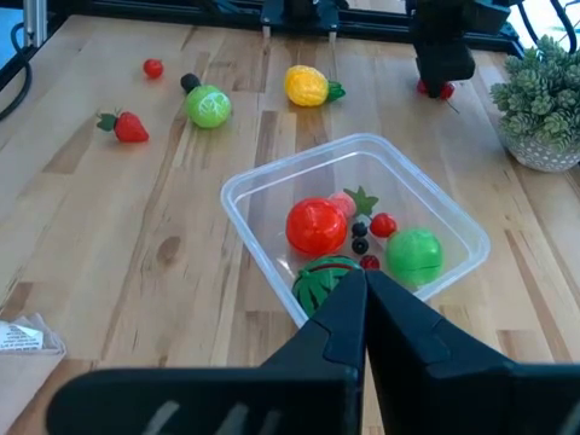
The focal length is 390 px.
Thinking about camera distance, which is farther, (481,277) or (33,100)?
(33,100)

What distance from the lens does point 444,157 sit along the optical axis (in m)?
0.469

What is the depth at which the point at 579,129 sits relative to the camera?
37.8cm

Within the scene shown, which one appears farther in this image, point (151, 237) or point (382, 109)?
point (382, 109)

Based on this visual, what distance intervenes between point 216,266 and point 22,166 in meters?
0.242

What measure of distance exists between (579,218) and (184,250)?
0.431 meters

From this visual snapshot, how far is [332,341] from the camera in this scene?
0.211ft

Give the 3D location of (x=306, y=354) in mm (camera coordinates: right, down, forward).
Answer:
(3, 21, 61)

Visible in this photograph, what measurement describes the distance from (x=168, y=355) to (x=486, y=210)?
13.71 inches

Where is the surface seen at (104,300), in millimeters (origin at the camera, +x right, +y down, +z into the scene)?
(-150, 68, 335)

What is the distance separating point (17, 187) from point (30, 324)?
160 mm

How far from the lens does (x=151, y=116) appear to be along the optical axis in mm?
493

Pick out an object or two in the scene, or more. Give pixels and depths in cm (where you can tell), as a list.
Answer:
- striped melon [318,282]
- red tomato [318,226]: 32.7 cm
- green ball [413,253]: 29.4 cm

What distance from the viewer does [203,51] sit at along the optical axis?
603 millimetres

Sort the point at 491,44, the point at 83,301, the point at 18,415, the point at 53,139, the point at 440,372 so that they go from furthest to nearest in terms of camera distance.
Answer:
the point at 491,44, the point at 53,139, the point at 83,301, the point at 18,415, the point at 440,372

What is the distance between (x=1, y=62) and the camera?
1.812 feet

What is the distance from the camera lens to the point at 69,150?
0.449 meters

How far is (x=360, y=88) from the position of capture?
560mm
